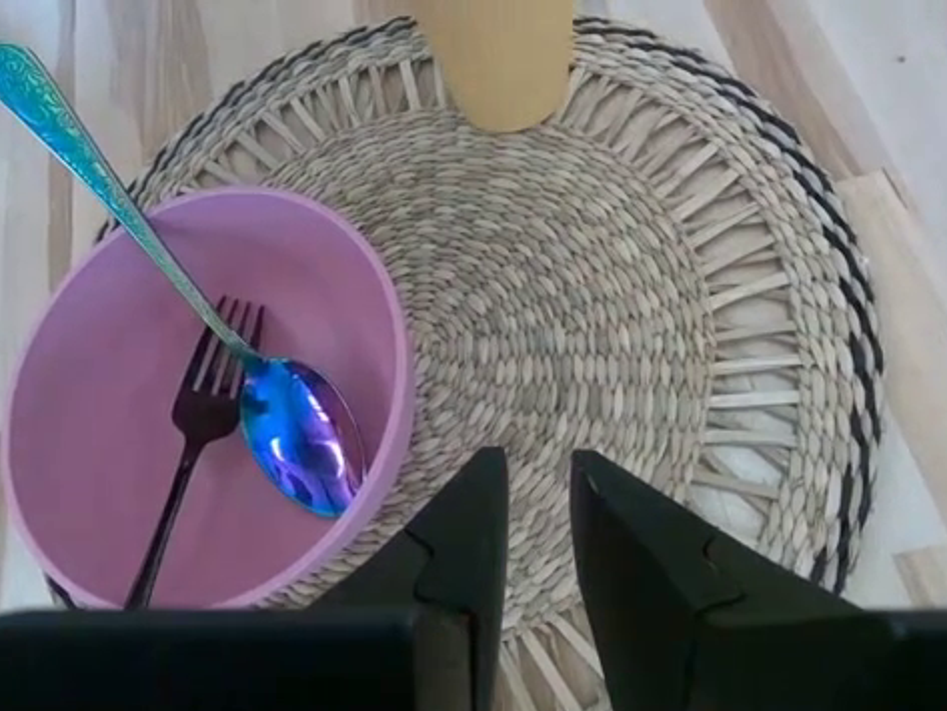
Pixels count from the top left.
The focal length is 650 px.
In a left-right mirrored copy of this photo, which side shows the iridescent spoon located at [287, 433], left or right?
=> Right
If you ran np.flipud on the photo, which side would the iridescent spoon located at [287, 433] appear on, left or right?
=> Left
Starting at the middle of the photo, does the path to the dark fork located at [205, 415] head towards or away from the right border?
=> Away from
